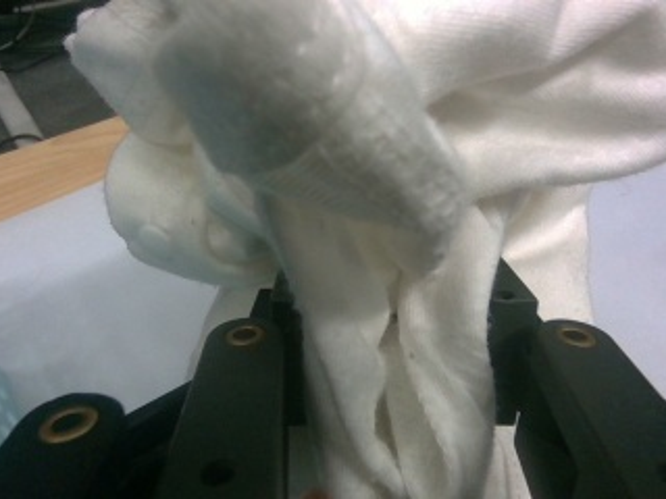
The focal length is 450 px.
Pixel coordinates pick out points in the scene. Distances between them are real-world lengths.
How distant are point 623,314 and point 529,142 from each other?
268 mm

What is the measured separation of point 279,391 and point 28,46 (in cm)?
193.7

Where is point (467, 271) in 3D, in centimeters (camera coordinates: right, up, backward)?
(2.3, -0.4, -7.6)

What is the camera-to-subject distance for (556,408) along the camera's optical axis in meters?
0.061

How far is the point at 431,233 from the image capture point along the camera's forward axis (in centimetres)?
7.2

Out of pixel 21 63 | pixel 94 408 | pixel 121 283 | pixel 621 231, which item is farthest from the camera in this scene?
pixel 21 63

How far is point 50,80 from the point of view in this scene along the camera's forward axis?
57.40 inches

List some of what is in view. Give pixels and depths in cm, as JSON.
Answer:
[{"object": "cloth", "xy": [390, 196], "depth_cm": 6.6}]

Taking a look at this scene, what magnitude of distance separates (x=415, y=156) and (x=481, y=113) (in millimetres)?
17

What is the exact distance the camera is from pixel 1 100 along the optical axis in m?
1.329

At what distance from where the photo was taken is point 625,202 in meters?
0.356

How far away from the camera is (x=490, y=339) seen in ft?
0.251

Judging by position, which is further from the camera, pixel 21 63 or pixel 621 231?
pixel 21 63

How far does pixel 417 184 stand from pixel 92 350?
0.760 ft

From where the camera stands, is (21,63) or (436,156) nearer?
(436,156)

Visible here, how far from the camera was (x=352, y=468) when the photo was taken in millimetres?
71

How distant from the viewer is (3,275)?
0.265 metres

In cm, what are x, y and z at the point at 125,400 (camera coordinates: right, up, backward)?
(-10.3, -7.5, -22.5)
